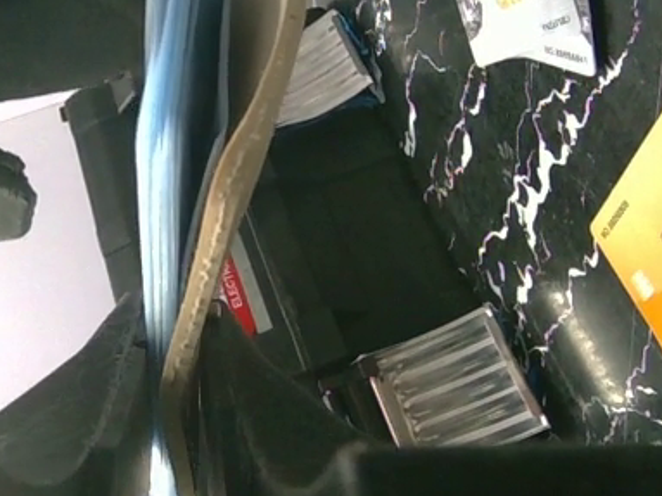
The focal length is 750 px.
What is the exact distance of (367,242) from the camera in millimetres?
466

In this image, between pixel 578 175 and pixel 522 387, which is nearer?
pixel 578 175

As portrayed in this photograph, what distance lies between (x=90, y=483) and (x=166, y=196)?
5.1cm

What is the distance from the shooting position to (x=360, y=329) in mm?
426

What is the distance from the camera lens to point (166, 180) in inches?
4.01

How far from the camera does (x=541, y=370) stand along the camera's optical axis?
1.302 feet

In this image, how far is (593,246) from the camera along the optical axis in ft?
0.99

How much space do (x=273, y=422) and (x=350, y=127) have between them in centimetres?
42.2

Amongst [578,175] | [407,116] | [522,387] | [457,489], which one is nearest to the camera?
[457,489]

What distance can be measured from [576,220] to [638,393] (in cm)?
6.9

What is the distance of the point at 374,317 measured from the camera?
0.43m

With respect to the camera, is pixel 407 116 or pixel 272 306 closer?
pixel 272 306

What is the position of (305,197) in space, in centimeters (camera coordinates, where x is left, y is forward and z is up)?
(1.8, 46.9, 3.1)

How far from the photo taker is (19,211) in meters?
0.11

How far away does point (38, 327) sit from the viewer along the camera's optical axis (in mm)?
730

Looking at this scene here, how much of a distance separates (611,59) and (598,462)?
0.23 metres

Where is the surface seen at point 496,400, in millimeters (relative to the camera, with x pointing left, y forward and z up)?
(-79, 393, -75)

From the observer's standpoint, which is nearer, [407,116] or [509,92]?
[509,92]

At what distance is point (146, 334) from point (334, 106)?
0.38 m

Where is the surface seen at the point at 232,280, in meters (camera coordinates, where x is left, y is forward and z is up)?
(0.059, 0.439, -0.019)

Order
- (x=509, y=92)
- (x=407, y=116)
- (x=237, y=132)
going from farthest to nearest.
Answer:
(x=407, y=116) > (x=509, y=92) > (x=237, y=132)

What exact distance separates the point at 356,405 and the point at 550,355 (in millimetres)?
97

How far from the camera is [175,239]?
0.338ft
